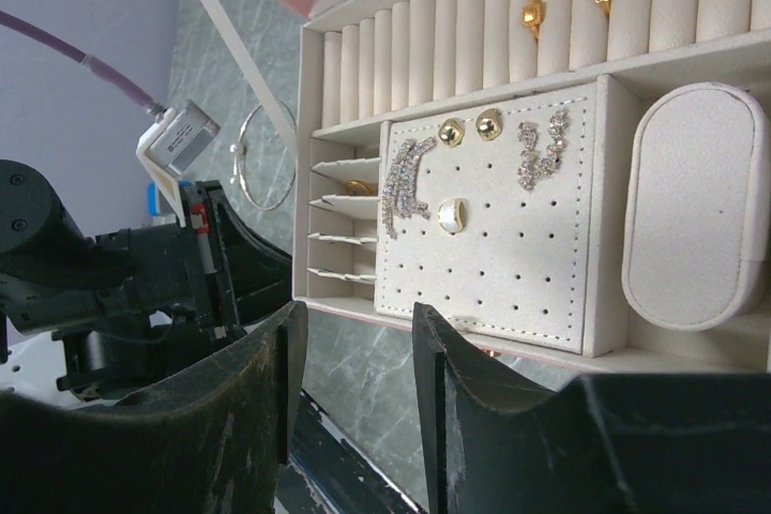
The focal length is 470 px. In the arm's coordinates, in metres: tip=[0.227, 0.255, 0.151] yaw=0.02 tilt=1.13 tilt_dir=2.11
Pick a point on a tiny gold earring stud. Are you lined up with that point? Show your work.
Tiny gold earring stud: pixel (490, 118)
Going straight down, the gripper lands at: (477, 303)
Gap right in the image ≈ 0.007 m
Gap up in the image ≈ 0.077 m
Image right, in the arm's axes = (cos(yaw), sin(yaw)) = (cos(0.02), sin(0.02)) = (1.000, 0.020)
Image up, in the arm's axes = (-sin(yaw), cos(yaw)) = (-0.020, 1.000)
Move = gap right × image right + gap up × image up = 0.007 × (1.000, 0.020) + 0.077 × (-0.020, 1.000) = (0.005, 0.077) m
Target = tip + move = (0.227, 0.255) + (0.005, 0.077) = (0.232, 0.332) m
Distance to move = √(0.005² + 0.077²) = 0.077 m
Lined up (within 0.02 m)? 0.077 ≥ 0.02, so no
